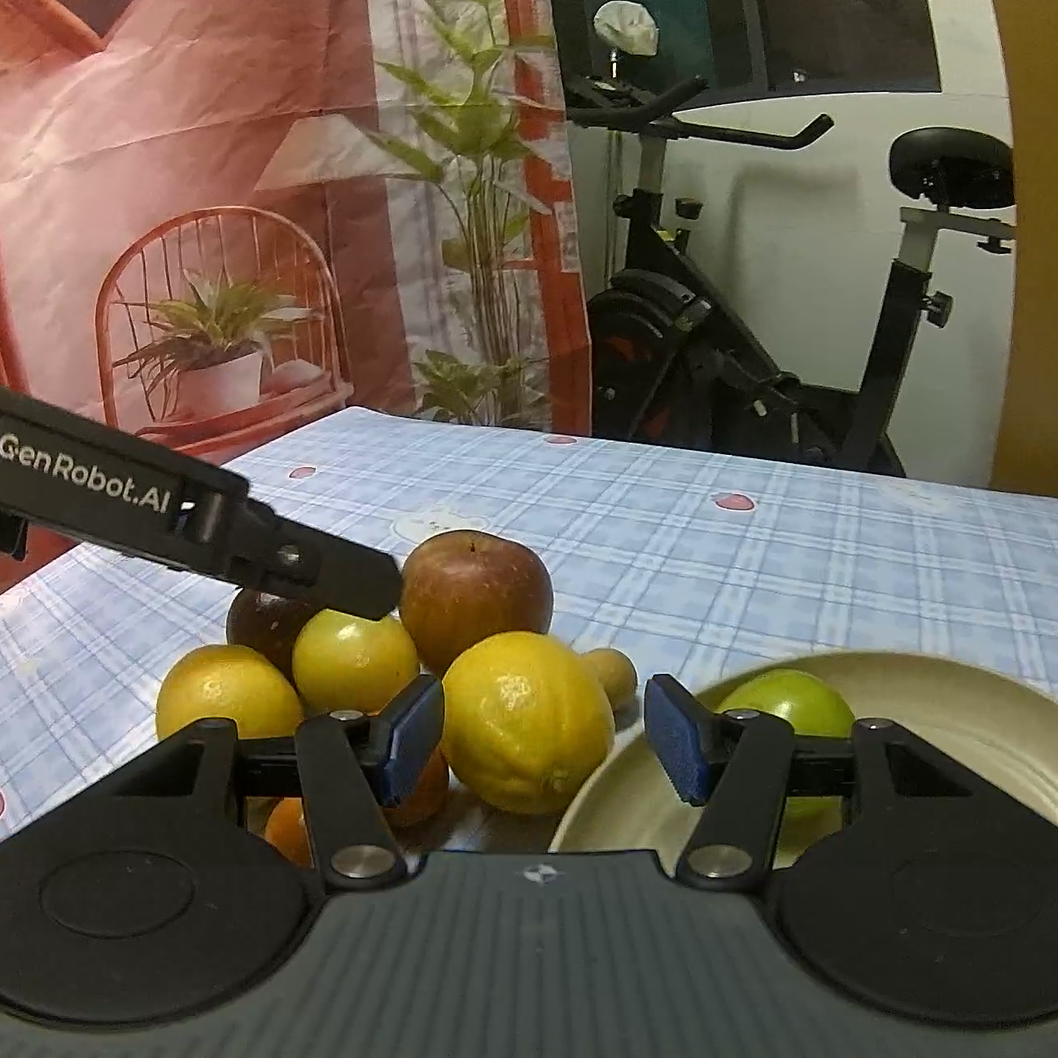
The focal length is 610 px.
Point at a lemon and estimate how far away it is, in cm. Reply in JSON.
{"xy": [527, 723], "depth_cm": 16.0}
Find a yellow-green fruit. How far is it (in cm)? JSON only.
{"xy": [354, 659], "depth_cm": 18.5}
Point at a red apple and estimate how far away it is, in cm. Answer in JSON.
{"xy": [474, 594], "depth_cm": 21.4}
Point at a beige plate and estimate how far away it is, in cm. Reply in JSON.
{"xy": [1017, 732], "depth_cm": 16.8}
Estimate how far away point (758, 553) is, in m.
0.315
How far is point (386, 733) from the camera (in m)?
0.093
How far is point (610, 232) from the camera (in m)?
1.288
